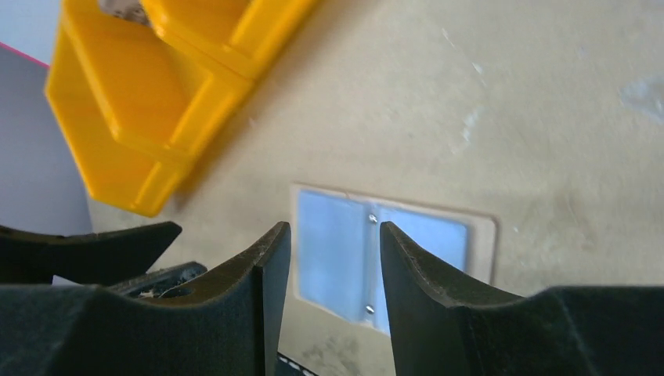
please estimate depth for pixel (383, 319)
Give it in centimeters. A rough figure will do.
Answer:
roughly 26 cm
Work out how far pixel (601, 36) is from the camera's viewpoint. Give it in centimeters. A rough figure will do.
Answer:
roughly 15 cm
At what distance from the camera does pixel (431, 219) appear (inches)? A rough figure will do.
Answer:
roughly 8 in
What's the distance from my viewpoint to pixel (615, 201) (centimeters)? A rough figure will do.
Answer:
roughly 16 cm
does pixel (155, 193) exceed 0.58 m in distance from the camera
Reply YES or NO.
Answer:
NO
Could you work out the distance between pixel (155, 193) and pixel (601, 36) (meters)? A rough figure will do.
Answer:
roughly 0.39 m
